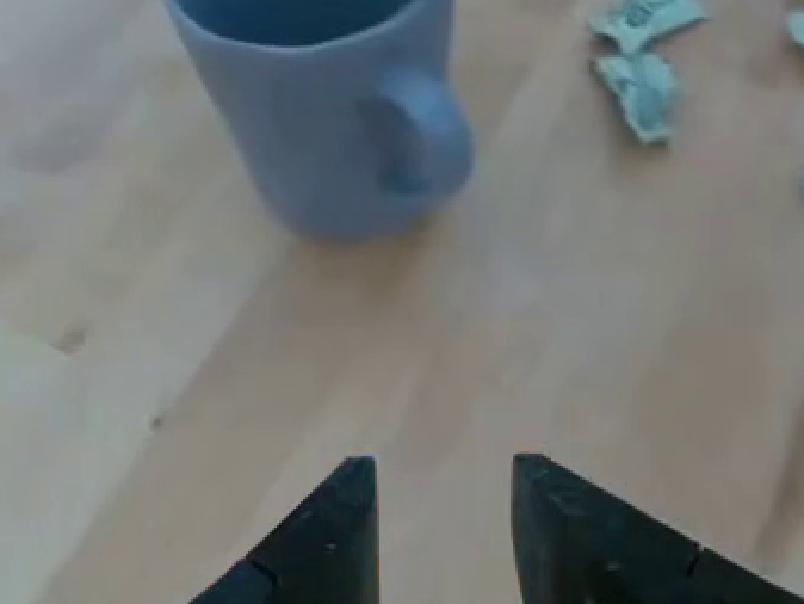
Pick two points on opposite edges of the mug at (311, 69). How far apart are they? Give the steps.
Real size ~ 7.3 cm
Endpoints: (204, 81), (446, 55)
Apparent size = sqrt((446 - 204)**2 + (81 - 55)**2) = 243 px
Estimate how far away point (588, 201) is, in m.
0.292
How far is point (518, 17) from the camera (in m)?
0.345
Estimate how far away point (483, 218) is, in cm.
29.4
